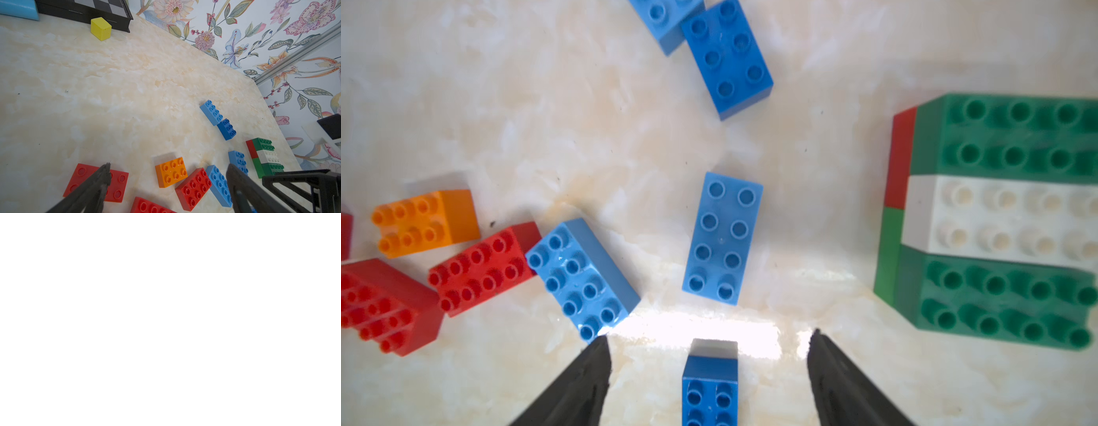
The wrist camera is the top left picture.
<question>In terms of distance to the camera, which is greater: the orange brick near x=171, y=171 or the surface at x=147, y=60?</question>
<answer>surface at x=147, y=60</answer>
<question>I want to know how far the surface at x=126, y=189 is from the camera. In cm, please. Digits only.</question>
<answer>16.9</answer>
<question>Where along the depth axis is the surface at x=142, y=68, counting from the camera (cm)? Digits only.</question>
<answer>29.7</answer>
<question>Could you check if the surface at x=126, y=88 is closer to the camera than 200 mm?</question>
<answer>nope</answer>
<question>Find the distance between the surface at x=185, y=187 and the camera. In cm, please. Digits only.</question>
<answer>19.2</answer>
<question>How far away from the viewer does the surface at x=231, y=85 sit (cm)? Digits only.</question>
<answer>51.7</answer>
